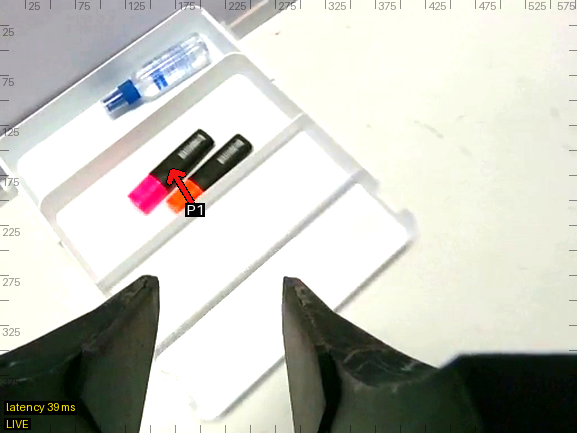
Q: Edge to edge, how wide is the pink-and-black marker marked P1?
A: 1 inch
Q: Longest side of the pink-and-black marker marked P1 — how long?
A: 4 inches
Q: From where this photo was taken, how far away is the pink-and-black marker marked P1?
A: 18 inches
